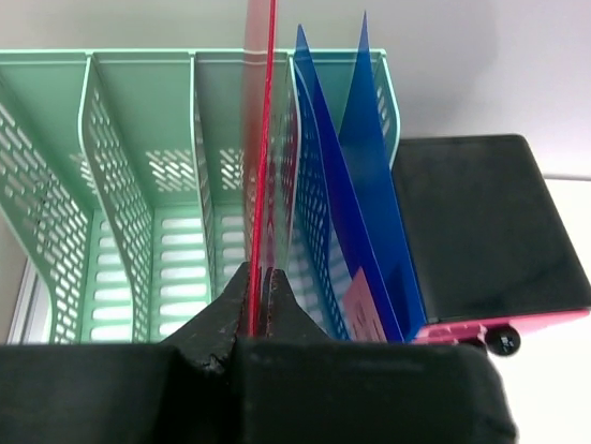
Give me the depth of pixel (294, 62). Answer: It's roughly 13.3 inches from the lens.
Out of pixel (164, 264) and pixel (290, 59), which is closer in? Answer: Closer: pixel (290, 59)
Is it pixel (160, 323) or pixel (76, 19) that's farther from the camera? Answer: Pixel (160, 323) is farther.
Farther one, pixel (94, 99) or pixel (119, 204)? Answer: Pixel (119, 204) is further.
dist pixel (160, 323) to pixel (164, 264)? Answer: approx 3.0 inches
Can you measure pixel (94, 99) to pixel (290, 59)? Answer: It's about 6.3 inches.
